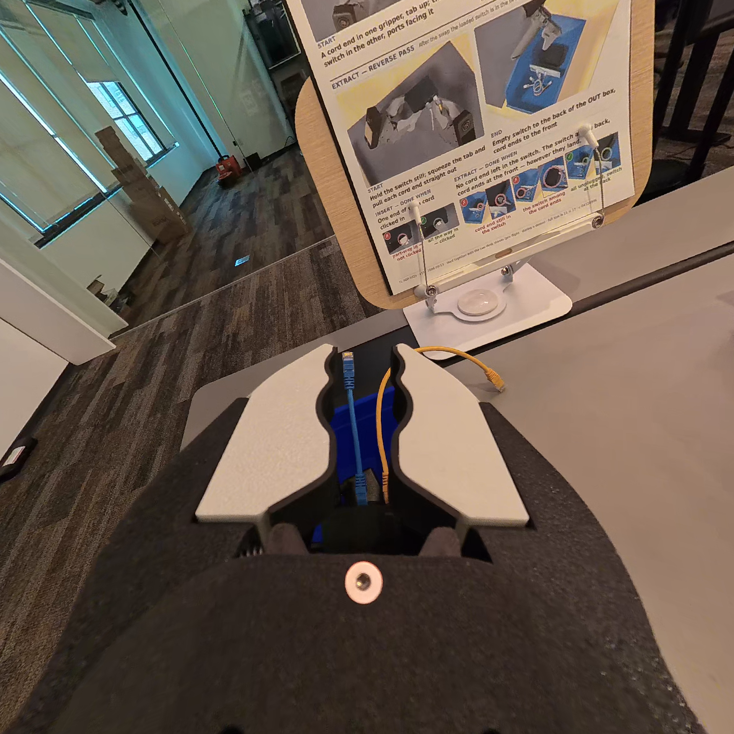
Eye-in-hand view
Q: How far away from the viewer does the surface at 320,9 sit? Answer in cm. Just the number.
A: 26.5
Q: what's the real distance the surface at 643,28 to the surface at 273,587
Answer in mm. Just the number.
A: 497
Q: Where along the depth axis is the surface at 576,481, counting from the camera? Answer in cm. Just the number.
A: 30.6
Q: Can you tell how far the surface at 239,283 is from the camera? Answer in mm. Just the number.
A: 2747
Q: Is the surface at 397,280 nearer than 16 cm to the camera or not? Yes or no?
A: no
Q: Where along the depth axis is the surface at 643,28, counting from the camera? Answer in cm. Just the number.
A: 28.3
